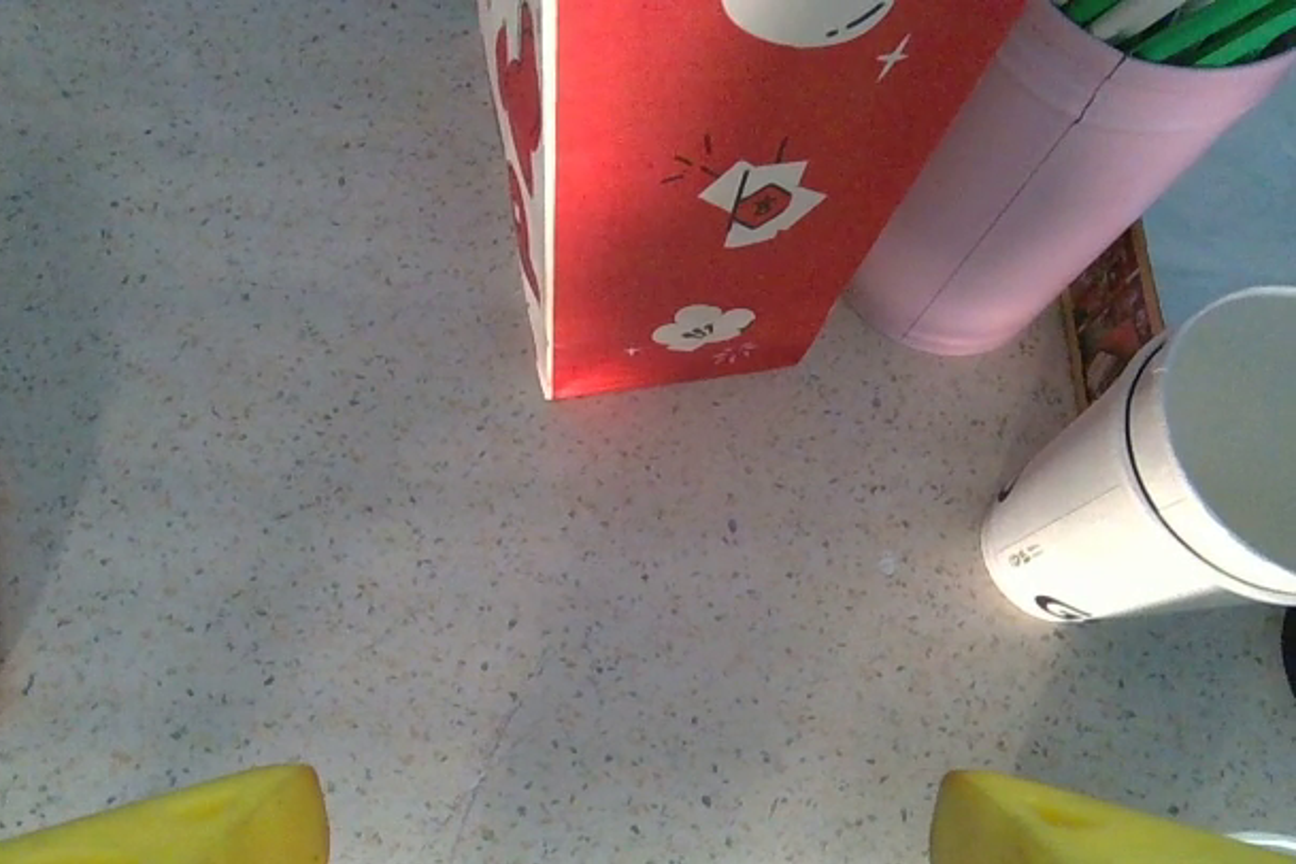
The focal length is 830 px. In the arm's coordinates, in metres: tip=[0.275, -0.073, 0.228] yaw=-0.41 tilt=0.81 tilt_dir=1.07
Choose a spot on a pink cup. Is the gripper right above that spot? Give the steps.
Pink cup: at (1075, 133)
Where the gripper would land: (575, 799)
Gap right in the image ≈ 0.138 m
Gap up in the image ≈ 0.185 m
Image right, in the arm's axes = (cos(yaw), sin(yaw)) = (cos(-0.41), sin(-0.41)) = (0.917, -0.399)
Image up, in the arm's axes = (-sin(yaw), cos(yaw)) = (0.399, 0.917)
Move = gap right × image right + gap up × image up = 0.138 × (0.917, -0.399) + 0.185 × (0.399, 0.917) = (0.200, 0.115) m
New position = tip + move = (0.275, -0.073) + (0.200, 0.115) = (0.475, 0.042) m
Distance to move = √(0.200² + 0.115²) = 0.231 m
Lined up (within 0.02 m)? 0.231 ≥ 0.02, so no
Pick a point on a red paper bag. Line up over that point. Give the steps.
Red paper bag: at (711, 154)
Where the gripper would land: (575, 799)
Gap right in the image ≈ 0.027 m
Gap up in the image ≈ 0.156 m
Image right, in the arm's axes = (cos(yaw), sin(yaw)) = (cos(-0.41), sin(-0.41)) = (0.917, -0.399)
Image up, in the arm's axes = (-sin(yaw), cos(yaw)) = (0.399, 0.917)
Move = gap right × image right + gap up × image up = 0.027 × (0.917, -0.399) + 0.156 × (0.399, 0.917) = (0.087, 0.132) m
New position = tip + move = (0.275, -0.073) + (0.087, 0.132) = (0.362, 0.059) m
Distance to move = √(0.087² + 0.132²) = 0.158 m
Lined up before the move (within 0.02 m)? 0.158 ≥ 0.02, so no
